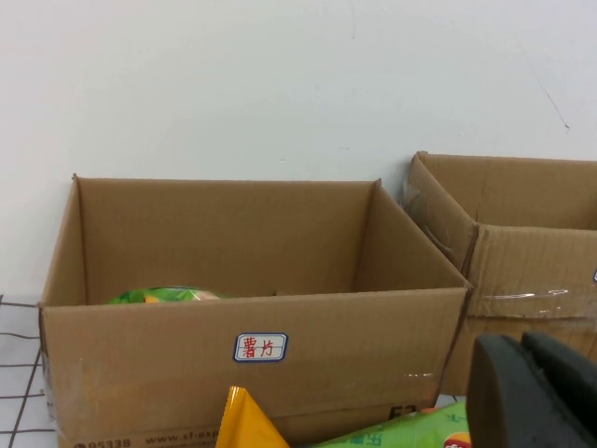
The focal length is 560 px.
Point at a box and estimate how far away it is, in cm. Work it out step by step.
Position in the image: (118, 382)
Opposite edges: (41, 312), (458, 318)
Apparent size = √((458 − 41)² + (318 − 312)²) = 417 px
Physical size ≈ 30.4 cm
Depth = focal length × physical size ÷ apparent size = 560 × 30.4 ÷ 417 = 40.8 cm
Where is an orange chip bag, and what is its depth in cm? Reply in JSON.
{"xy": [245, 428], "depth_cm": 36.1}
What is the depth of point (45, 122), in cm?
52.8
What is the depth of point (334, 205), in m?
0.606
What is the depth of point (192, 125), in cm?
55.7
